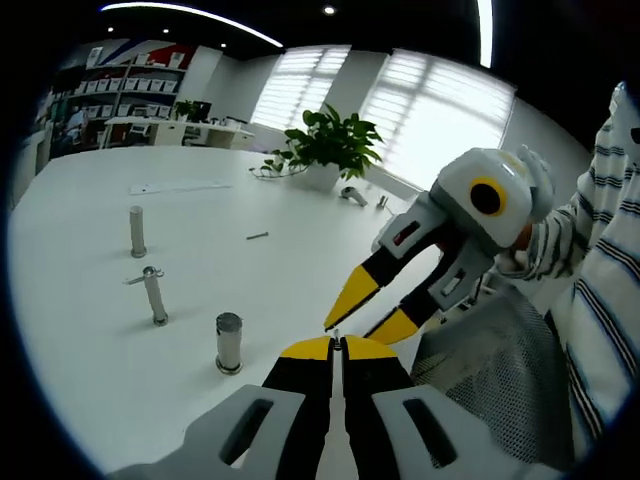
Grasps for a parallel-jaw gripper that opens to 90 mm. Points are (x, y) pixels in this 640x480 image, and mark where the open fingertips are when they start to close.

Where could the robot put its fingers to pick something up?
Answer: [[203, 342], [253, 348]]

